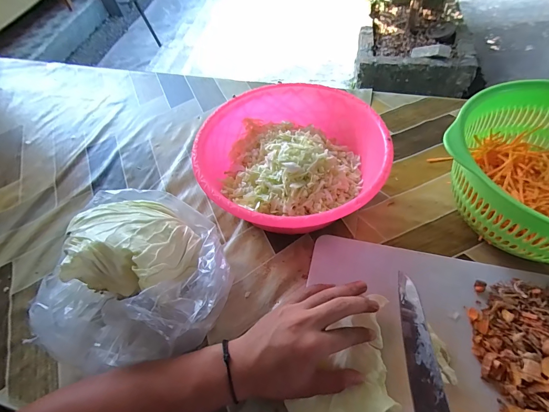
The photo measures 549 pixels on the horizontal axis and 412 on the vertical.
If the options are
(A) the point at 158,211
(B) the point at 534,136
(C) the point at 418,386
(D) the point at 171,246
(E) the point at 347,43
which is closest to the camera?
(C) the point at 418,386

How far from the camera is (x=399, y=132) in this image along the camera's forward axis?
20.00 inches

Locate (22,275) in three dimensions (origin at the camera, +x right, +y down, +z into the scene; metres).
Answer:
(-0.323, 0.089, 0.392)

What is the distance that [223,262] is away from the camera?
33.9cm

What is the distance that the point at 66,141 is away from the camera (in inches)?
21.52

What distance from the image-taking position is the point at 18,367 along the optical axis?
33.0cm

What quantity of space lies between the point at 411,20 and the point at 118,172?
2245 millimetres

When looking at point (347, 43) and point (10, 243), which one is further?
point (347, 43)

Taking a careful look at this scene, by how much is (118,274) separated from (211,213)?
16.0cm

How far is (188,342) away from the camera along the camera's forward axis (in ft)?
0.999

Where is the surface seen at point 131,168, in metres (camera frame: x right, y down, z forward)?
(-0.232, -0.060, 0.495)

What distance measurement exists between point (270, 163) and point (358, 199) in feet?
0.406

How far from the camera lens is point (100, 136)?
0.549m

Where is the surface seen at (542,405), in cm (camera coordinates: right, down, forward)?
(23.3, 17.4, 26.6)

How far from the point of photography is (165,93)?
609mm

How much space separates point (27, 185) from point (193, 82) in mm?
343

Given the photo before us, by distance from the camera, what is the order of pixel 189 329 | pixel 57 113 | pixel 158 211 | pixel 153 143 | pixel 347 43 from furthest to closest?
pixel 347 43 → pixel 57 113 → pixel 153 143 → pixel 158 211 → pixel 189 329

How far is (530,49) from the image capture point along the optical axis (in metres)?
2.029

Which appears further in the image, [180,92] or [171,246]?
[180,92]

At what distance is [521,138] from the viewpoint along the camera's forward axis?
16.44 inches

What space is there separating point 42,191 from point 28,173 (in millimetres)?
64

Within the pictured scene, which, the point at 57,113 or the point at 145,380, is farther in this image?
the point at 57,113

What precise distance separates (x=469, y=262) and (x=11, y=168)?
2.300ft
